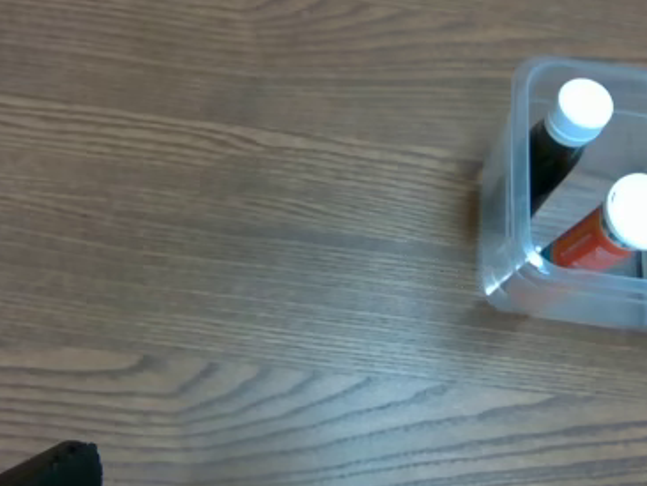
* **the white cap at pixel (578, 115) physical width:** 2.6 cm
